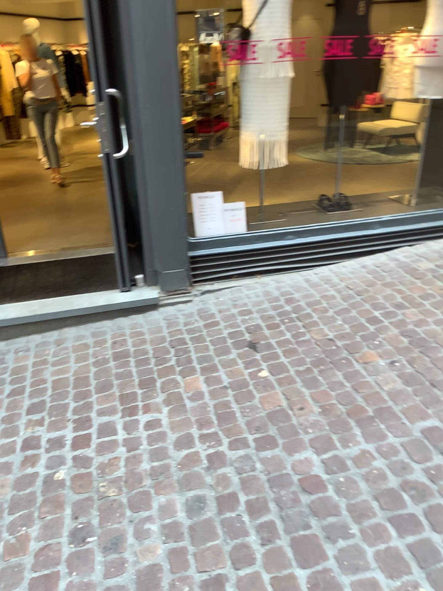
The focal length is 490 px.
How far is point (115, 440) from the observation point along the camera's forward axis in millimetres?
2168

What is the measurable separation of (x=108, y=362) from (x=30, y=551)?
3.68 feet

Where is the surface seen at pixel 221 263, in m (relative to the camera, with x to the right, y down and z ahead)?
(0.01, -0.18, 3.42)

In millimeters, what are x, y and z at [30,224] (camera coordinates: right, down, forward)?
(-1770, -604, 4535)

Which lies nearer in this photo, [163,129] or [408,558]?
[408,558]

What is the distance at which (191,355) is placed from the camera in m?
2.70

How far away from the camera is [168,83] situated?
9.06 ft

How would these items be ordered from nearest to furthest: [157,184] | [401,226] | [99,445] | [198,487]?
[198,487]
[99,445]
[157,184]
[401,226]

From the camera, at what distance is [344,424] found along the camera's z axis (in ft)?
6.95

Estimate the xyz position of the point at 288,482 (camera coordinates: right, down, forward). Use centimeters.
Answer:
(26, 74, 188)

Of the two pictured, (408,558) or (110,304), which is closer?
(408,558)

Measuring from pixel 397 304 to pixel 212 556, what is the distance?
6.07 ft

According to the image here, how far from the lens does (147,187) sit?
9.75 ft

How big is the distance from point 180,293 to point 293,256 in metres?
0.87

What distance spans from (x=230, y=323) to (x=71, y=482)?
1321 mm

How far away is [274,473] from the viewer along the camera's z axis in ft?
6.33

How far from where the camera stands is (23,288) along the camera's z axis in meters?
3.35

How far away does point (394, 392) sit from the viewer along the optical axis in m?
2.26

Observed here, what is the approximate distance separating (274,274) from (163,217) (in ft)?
3.02

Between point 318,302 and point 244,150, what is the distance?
3.96ft

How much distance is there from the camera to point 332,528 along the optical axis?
5.54ft

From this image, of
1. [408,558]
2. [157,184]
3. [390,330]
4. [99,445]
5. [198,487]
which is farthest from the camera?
[157,184]

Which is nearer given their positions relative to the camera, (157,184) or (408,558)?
(408,558)
